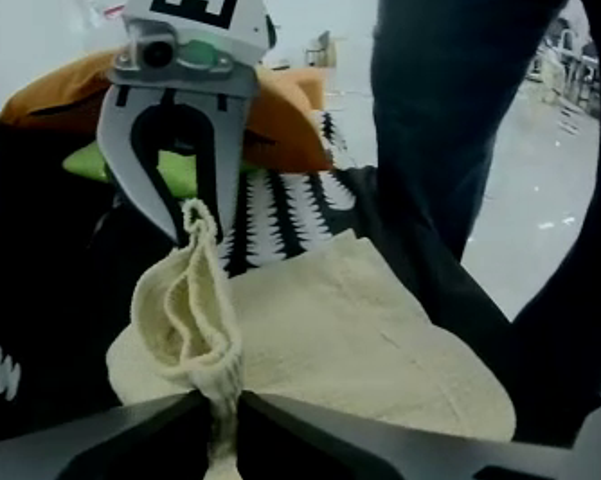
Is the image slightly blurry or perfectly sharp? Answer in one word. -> Blurry
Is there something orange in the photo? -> Yes, near the top left.
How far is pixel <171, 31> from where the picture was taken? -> 5.2 inches
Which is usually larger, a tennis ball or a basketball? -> A basketball is usually larger than a tennis ball.
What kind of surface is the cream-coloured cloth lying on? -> Black fabric with a white pattern
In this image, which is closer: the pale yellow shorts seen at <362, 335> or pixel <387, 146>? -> the pale yellow shorts seen at <362, 335>
